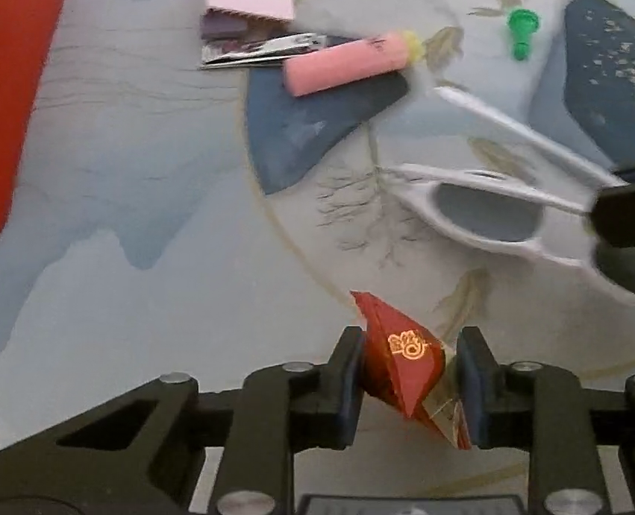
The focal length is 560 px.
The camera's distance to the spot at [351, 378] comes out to 120 mm.
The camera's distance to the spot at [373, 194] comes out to 206 mm.
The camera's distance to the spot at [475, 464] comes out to 161 mm.
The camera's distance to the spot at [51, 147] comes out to 212 mm.
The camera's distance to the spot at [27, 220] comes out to 197 mm.
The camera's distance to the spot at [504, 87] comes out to 234 mm.
